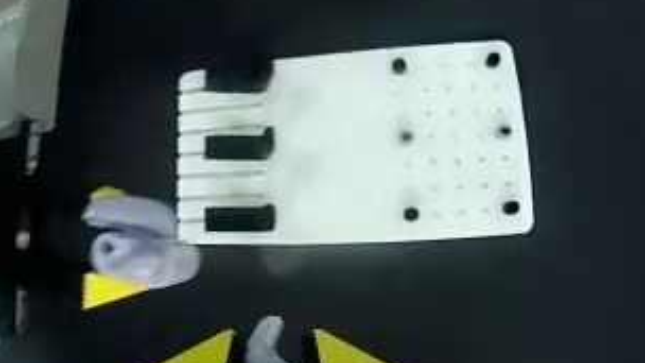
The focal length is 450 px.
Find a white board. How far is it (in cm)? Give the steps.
Position in the image: (399, 141)
Endpoints: (343, 53), (357, 242)
Span in pixels = sqrt((357 - 343)**2 + (242 - 53)**2) = 190 px
Actual span ~ 15.6 cm
Depth = focal length * actual span / span in pixels = 450 * 15.6 / 190 = 36.9 cm
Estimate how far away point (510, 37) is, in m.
0.338
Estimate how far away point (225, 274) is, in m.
0.378
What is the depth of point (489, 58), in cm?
32.8
